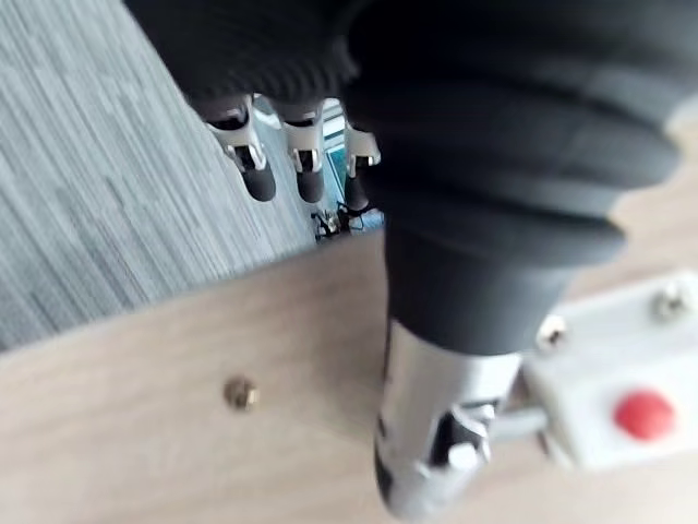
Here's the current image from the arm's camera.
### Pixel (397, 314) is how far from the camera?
~0.06 meters

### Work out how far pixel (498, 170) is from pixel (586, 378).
~0.07 meters

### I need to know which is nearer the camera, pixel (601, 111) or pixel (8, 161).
pixel (601, 111)

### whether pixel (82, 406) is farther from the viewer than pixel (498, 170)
yes

